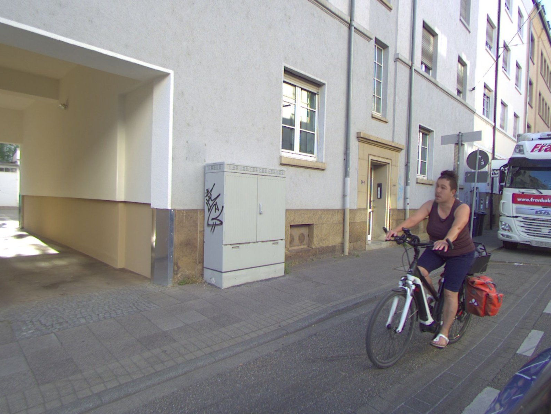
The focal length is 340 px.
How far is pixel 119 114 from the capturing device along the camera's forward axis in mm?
5986

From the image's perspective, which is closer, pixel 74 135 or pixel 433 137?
pixel 74 135

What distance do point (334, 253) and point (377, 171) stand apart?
351 centimetres

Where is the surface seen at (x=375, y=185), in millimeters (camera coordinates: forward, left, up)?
(10516, -3005, 628)

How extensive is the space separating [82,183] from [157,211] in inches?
134

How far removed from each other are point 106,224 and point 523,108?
27889 mm

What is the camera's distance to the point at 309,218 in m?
7.45

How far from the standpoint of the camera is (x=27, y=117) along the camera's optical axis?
440 inches

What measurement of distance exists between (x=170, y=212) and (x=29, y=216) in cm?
952

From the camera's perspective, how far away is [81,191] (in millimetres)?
7344

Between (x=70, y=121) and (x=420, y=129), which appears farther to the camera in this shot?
(x=420, y=129)

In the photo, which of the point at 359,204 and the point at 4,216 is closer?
the point at 359,204

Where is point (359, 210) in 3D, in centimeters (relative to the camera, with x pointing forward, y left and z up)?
(895, -216, -8)

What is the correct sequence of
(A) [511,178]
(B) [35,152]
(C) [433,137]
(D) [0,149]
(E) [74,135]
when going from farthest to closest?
(D) [0,149]
(C) [433,137]
(A) [511,178]
(B) [35,152]
(E) [74,135]

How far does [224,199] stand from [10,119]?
1123 centimetres

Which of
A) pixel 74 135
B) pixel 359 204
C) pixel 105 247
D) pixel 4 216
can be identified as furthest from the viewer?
pixel 4 216

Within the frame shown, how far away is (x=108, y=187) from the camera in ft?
20.6

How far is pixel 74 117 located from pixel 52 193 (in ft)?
8.46

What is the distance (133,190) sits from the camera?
5.82 metres

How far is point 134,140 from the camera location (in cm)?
576

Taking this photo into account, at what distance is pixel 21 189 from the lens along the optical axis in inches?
469

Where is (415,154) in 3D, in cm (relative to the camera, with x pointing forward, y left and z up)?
(1150, -457, 166)

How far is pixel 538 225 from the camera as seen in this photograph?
10.8m
